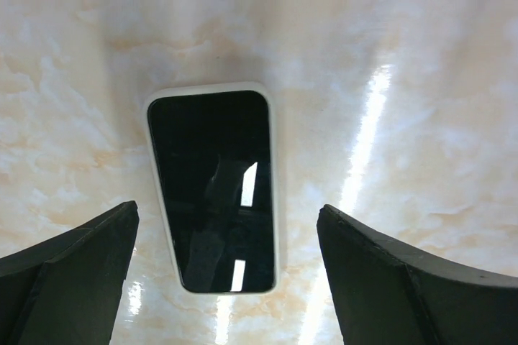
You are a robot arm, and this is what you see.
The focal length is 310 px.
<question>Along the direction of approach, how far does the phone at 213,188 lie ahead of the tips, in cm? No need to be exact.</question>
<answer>The phone at 213,188 lies ahead of the gripper tips, along the gripper axis, by 4 centimetres.</answer>
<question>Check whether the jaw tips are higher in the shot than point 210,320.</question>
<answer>Yes.</answer>
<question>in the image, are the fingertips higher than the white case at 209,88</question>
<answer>No.</answer>
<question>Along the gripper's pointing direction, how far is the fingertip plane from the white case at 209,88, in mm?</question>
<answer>The approach depth from the fingertips to the white case at 209,88 is about 68 millimetres.</answer>
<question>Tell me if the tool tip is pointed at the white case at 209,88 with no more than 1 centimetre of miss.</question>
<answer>no</answer>
